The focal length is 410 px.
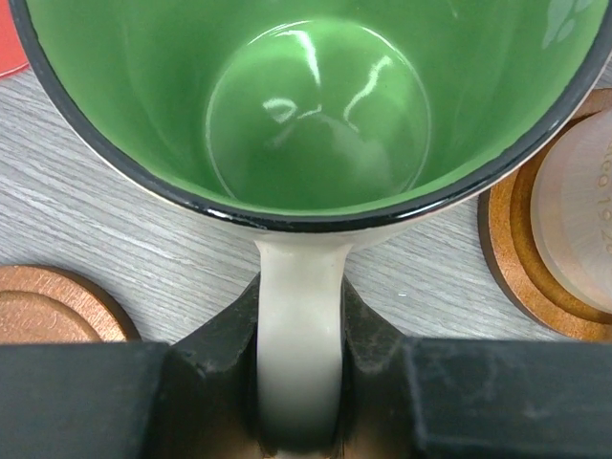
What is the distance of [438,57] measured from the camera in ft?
0.479

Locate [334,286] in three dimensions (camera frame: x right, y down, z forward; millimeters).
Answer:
(5, 11, 80)

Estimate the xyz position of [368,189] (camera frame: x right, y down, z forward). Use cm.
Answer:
(2.4, -1.5, 15.8)

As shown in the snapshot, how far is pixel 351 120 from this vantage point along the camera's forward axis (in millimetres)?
164

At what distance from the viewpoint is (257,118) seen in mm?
167

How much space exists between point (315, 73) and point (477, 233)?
9.9cm

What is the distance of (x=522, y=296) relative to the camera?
172 mm

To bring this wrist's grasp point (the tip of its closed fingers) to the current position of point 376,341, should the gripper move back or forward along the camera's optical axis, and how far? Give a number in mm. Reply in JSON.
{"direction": "back", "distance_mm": 72}

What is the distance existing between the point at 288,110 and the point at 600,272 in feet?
0.413

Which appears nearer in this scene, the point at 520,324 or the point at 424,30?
the point at 424,30

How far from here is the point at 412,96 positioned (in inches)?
6.27

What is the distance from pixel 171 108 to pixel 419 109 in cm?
9.1

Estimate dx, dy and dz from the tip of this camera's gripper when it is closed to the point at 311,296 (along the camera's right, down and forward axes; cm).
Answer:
(0.3, -0.6, -7.1)

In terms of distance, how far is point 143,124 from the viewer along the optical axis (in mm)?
112

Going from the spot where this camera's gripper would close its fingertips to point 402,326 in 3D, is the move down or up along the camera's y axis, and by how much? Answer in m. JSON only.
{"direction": "down", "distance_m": 0.024}

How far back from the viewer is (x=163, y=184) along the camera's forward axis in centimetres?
6.6

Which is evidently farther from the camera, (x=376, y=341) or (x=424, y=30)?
(x=424, y=30)

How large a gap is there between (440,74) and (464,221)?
0.219ft

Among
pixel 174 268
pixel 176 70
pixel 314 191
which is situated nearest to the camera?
pixel 176 70

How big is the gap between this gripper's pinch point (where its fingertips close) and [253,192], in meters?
0.041

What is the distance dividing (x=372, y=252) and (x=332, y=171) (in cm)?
4.3

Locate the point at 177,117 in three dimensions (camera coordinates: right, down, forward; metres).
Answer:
(-0.044, -0.039, 0.143)

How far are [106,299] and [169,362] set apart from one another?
162 millimetres

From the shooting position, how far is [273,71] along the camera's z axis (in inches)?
6.55

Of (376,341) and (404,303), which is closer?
(376,341)

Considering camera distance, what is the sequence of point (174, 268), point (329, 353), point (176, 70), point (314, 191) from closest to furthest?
1. point (329, 353)
2. point (176, 70)
3. point (314, 191)
4. point (174, 268)

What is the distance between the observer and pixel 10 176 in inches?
7.27
